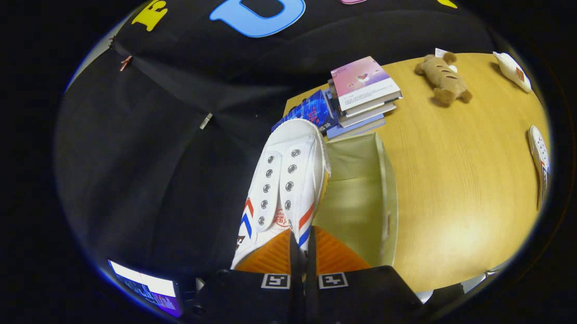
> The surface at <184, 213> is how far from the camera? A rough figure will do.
66 cm.
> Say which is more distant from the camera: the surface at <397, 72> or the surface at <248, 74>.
The surface at <248, 74>.
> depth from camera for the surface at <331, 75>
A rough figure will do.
63 cm.
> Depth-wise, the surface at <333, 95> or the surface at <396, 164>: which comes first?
The surface at <396, 164>.
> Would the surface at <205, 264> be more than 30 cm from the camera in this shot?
Yes.
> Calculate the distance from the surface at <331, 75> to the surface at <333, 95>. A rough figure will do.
26 cm.
